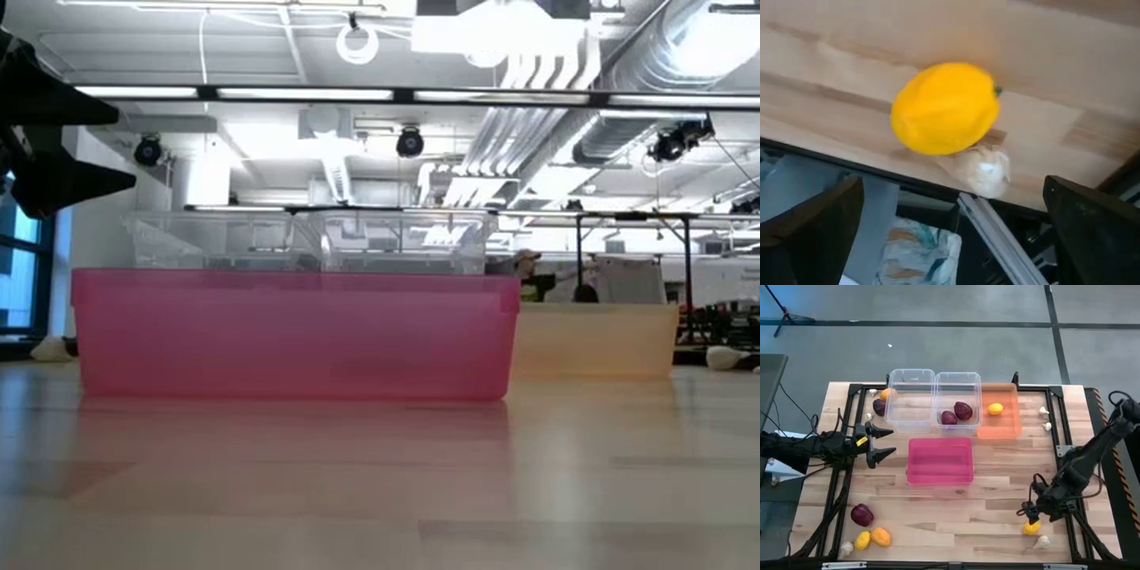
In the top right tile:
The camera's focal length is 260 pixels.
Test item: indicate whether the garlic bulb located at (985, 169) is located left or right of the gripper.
Right
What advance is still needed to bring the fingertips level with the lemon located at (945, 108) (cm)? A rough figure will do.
4 centimeters
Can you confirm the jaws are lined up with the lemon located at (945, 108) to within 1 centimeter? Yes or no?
No
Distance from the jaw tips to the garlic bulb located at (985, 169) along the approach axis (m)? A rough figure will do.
0.07 meters
